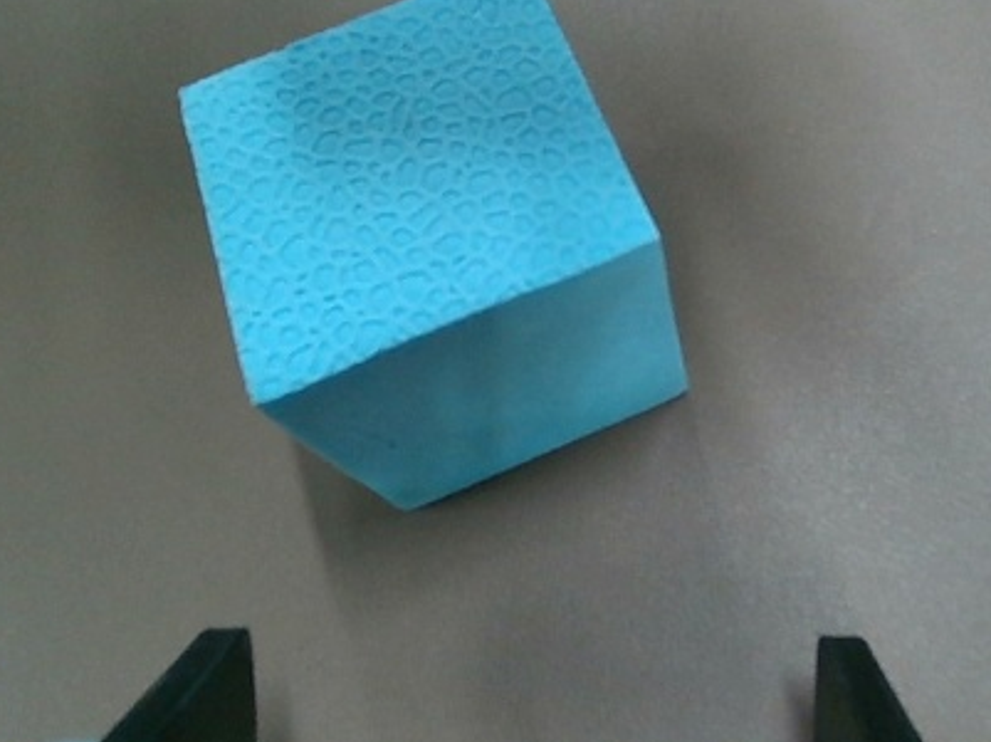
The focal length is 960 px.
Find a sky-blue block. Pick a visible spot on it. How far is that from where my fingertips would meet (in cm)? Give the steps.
Where the fingertips would meet: pixel (543, 656), depth ≈ 16.4 cm
Sky-blue block: pixel (438, 241), depth ≈ 13.7 cm
Ahead = object depth - fingertip depth = 13.7 - 16.4 = -2.7 cm
Right of the fingertips ≈ -1.3 cm
Down from the fingertips ≈ -6.9 cm
Total distance = sqrt(ahead^2 + right^2 + down^2) = sqrt((-2.7)^2 + (-1.3)^2 + (-6.9)^2) = 7.5 cm
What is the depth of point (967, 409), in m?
0.180
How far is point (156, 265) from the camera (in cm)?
21.6
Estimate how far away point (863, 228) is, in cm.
19.8
